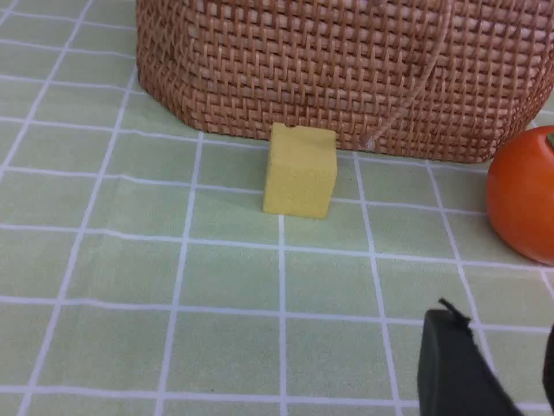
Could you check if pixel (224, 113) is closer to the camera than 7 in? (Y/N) N
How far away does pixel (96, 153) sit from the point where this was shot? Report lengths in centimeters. 29.1 cm, roughly.
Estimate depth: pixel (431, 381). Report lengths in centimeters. The camera is 9.6 cm from pixel (431, 381).
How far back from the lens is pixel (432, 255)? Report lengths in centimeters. Estimated at 28.0 cm.
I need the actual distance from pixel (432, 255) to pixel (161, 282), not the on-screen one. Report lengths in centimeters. Roughly 14.3 cm.
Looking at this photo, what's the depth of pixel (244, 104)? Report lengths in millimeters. Depth: 293 mm.
